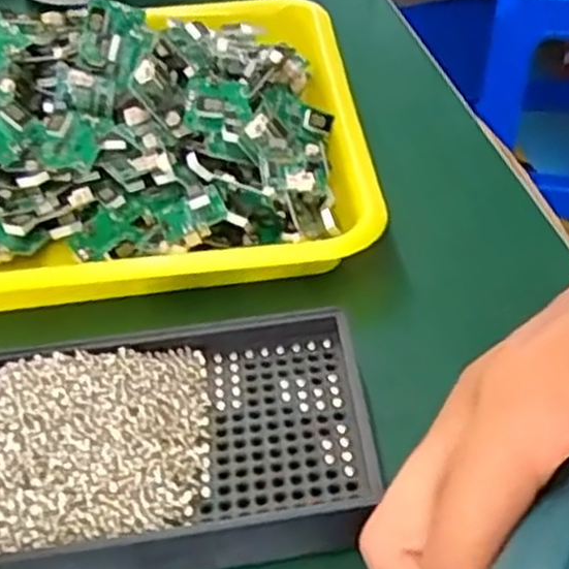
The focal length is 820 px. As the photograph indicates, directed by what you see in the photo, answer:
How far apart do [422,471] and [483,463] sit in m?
0.03

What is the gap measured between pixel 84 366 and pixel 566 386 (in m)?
0.18

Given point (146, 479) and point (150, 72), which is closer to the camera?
point (146, 479)

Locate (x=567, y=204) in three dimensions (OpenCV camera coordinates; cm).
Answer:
(45.0, -12.7, 127.4)

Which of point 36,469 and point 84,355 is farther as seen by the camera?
point 84,355

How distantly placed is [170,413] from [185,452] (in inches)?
0.68

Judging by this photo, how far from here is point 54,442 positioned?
27.9cm

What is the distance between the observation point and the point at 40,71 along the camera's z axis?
0.43 meters

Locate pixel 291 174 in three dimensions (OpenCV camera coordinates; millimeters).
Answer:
(4, -49, 369)

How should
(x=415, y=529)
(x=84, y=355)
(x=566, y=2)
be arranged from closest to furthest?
(x=415, y=529)
(x=84, y=355)
(x=566, y=2)

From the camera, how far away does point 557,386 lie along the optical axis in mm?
184

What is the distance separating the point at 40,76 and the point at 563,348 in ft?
1.09

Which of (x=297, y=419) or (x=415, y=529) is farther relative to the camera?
(x=297, y=419)

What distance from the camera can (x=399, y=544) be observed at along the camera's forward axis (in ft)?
0.69

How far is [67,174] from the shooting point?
1.306 feet

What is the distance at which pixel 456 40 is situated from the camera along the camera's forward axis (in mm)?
1557

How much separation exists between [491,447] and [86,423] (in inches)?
6.04

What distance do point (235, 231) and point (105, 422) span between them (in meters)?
0.12

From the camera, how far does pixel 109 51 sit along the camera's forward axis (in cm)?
40.6

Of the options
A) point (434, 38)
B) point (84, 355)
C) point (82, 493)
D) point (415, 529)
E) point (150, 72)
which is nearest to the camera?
point (415, 529)

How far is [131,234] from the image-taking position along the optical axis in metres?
0.38

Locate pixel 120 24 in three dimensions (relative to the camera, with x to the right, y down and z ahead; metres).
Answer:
(-0.080, -0.127, 0.417)

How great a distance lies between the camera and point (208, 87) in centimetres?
40.3
